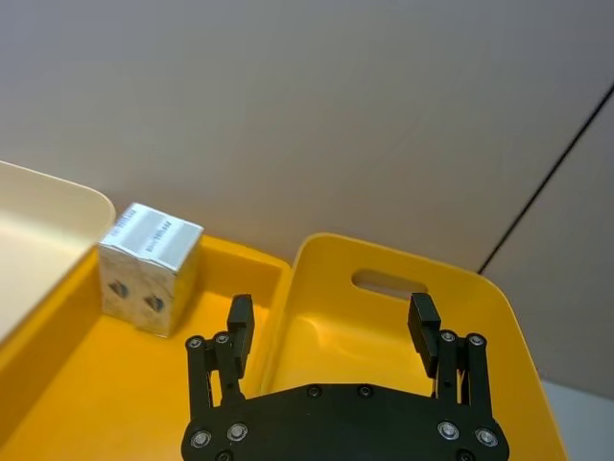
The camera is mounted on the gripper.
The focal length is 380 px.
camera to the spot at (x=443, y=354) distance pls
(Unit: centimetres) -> Roughly 14.0 centimetres.
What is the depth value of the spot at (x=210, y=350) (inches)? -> Close to 5.7 inches.
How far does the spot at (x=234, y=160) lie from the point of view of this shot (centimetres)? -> I'd say 34.0 centimetres.
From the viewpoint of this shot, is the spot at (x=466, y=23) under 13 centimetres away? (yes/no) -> no
